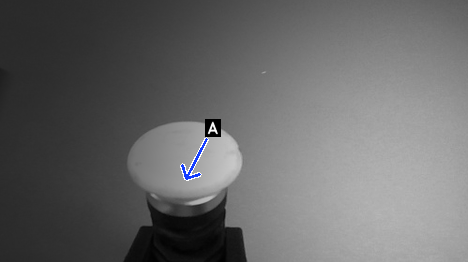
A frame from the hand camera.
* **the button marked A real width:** 4 cm.
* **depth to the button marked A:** 11 cm.
